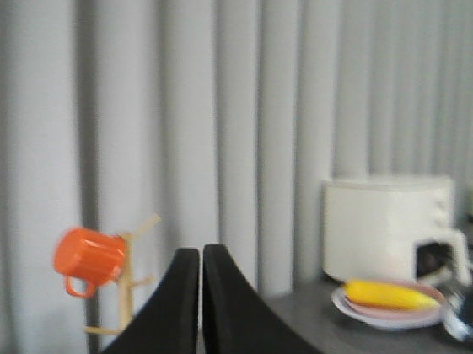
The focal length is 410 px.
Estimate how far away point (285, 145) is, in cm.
93.6
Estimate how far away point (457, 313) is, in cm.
69.6
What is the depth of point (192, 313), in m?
0.084
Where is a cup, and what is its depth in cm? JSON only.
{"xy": [88, 255], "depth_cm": 52.1}
